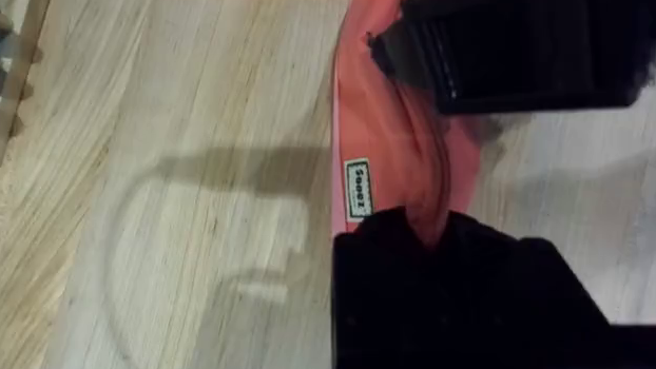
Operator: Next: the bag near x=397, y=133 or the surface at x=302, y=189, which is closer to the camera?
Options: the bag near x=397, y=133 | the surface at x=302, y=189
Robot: the bag near x=397, y=133
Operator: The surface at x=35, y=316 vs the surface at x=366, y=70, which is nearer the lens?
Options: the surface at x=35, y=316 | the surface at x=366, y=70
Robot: the surface at x=366, y=70
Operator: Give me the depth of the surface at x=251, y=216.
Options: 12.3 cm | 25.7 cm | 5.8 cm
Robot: 25.7 cm
